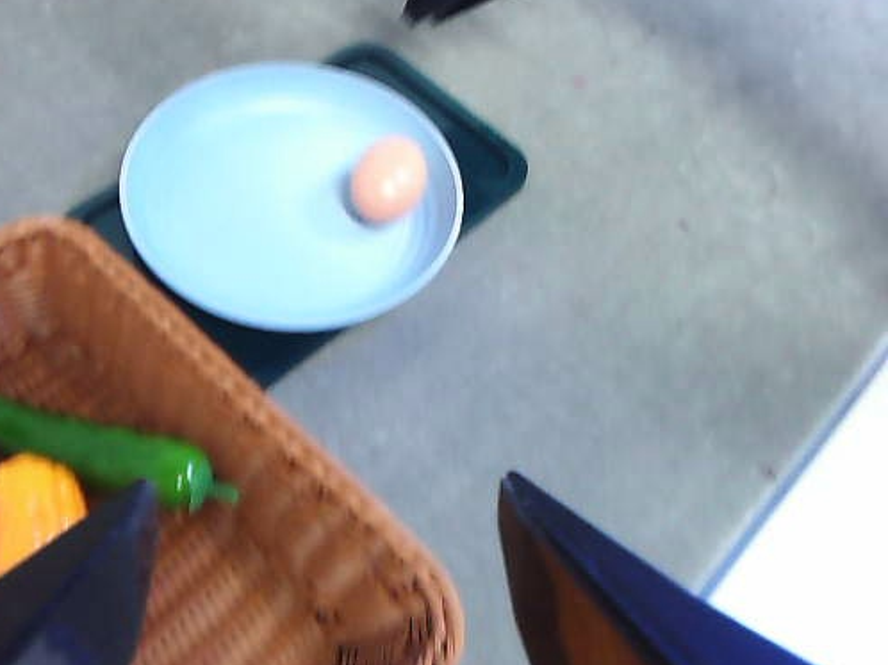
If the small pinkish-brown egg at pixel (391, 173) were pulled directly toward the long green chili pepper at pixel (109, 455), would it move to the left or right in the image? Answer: Left
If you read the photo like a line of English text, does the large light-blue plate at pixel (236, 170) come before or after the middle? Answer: Before
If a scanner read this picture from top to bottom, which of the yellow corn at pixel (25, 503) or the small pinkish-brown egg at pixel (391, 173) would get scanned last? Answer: The yellow corn
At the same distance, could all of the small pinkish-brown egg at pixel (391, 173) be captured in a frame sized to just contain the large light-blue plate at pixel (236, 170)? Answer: Yes
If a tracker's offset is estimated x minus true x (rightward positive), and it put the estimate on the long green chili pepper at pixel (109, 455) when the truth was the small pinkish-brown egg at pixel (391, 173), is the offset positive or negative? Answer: Negative
